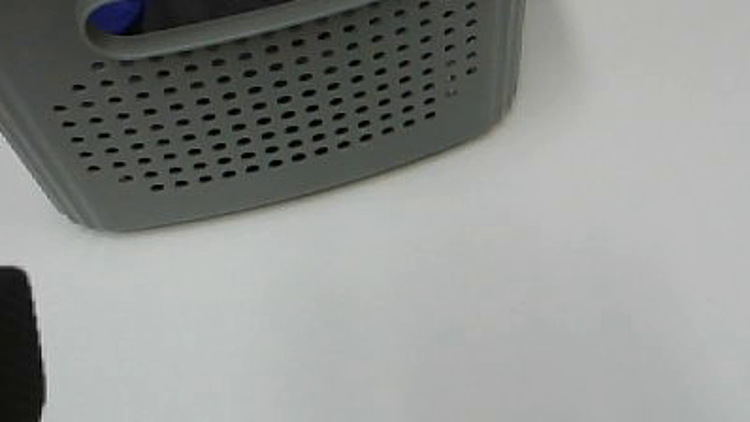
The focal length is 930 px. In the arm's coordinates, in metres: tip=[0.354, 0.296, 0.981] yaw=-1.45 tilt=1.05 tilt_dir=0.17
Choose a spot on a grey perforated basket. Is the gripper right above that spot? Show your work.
Grey perforated basket: pixel (274, 91)
Going straight down, the gripper lands: below the picture
Offset right in the picture ≈ -0.061 m
Offset up in the picture ≈ 0.180 m
Picture right, in the arm's axes = (cos(yaw), sin(yaw)) = (cos(-1.45), sin(-1.45)) = (0.121, -0.993)
Picture up, in the arm's axes = (-sin(yaw), cos(yaw)) = (0.993, 0.121)
Move = offset right * picture right + offset up * picture up = -0.061 * (0.121, -0.993) + 0.180 * (0.993, 0.121) = (0.171, 0.082) m
Goal = tip + move = (0.354, 0.296) + (0.171, 0.082) = (0.525, 0.378) m
Distance to move = sqrt(0.171^2 + 0.082^2) = 0.190 m
Lined up (within 0.02 m)? 0.190 >= 0.02, so no
